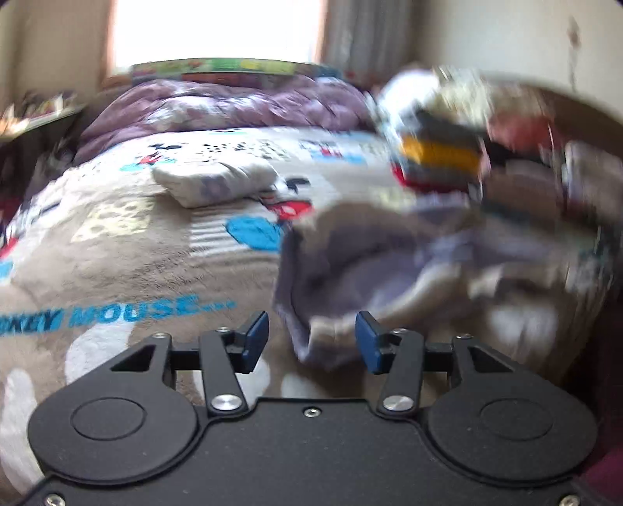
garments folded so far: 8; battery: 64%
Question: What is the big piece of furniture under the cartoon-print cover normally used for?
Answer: It is a bed, normally used for sleeping and resting.

Question: Is point 213,265 at less than 0.8 metres from the camera? True or false?
Answer: true

Question: Is point 222,21 nearer the camera than point 234,138, or is it the reverse? Reply in plain English.
Answer: Of point 222,21 and point 234,138, the shallower in depth is point 234,138.

Question: Which one is more distant from the lens: point 490,354 or point 271,13? Reply in plain English.
Answer: Out of point 490,354 and point 271,13, the one further from the camera is point 271,13.

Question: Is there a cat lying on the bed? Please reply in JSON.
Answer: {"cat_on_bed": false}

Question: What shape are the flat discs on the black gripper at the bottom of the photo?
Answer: They are round, like circles.

Question: Would you say the spot @ 156,253 is behind the purple quilt @ 233,102, depth-wise, from the camera's view? True or false?
Answer: false

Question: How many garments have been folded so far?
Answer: 8 garments

